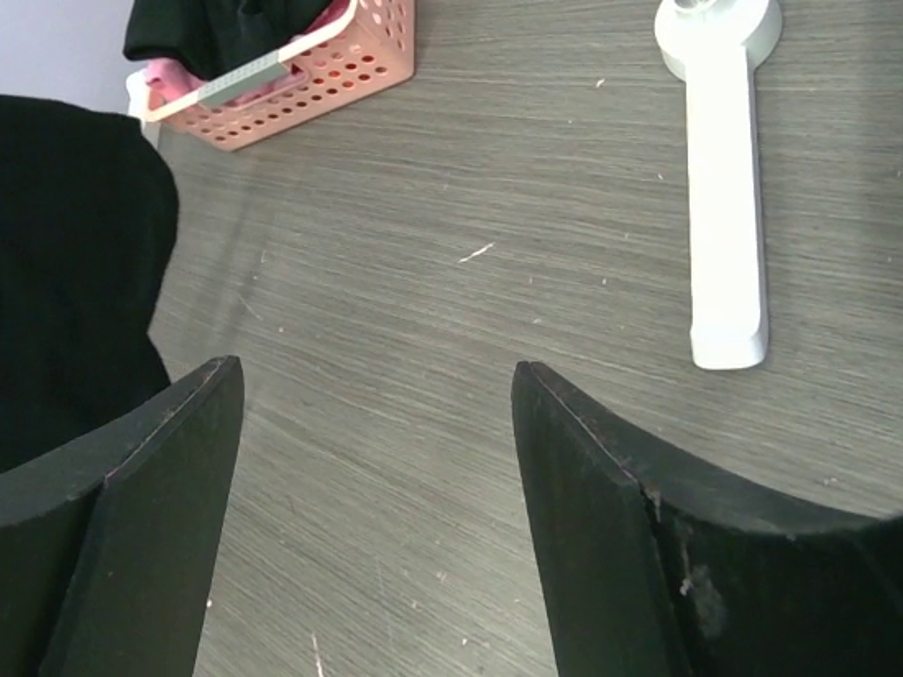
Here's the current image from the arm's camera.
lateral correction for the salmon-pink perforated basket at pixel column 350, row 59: Left
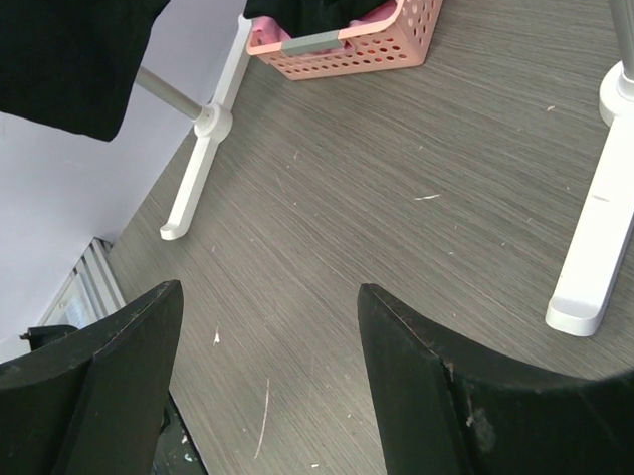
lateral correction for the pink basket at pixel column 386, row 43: Right
